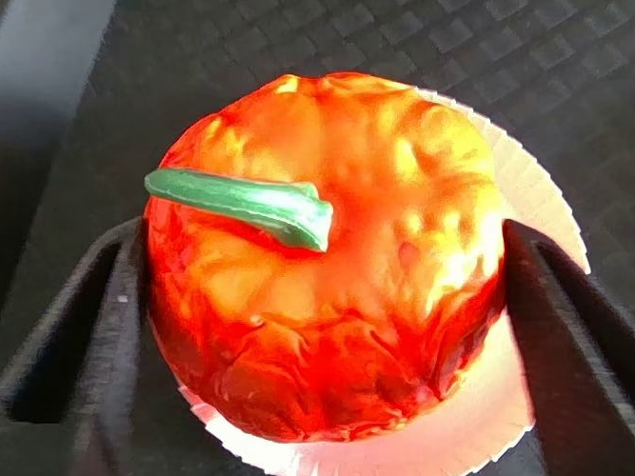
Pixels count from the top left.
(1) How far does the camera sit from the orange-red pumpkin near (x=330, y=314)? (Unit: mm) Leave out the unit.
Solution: 91
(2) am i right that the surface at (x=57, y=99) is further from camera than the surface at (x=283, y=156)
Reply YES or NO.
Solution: YES.
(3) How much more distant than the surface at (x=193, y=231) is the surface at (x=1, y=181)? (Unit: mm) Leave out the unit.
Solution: 92
